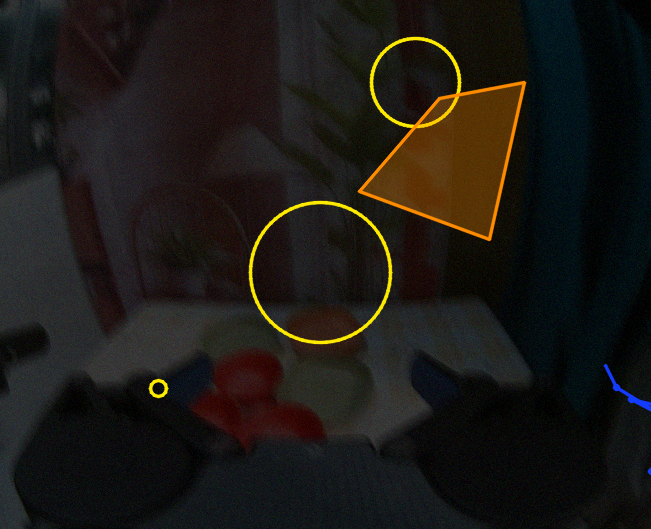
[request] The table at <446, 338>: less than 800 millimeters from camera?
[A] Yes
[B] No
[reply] A
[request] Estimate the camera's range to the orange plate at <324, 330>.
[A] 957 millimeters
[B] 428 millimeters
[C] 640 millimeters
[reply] C
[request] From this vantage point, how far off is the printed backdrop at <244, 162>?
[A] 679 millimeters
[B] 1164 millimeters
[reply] A
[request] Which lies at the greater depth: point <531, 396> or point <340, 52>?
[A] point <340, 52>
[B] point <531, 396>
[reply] A
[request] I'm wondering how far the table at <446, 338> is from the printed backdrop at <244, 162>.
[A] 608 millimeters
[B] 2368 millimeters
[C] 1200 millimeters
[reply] A
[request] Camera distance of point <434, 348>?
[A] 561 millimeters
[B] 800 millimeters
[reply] A
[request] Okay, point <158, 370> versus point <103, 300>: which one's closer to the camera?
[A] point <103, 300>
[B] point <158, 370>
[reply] B
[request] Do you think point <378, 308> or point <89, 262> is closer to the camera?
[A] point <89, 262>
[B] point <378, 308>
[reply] B
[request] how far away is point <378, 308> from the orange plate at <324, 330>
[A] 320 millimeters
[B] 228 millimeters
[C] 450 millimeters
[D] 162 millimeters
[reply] D
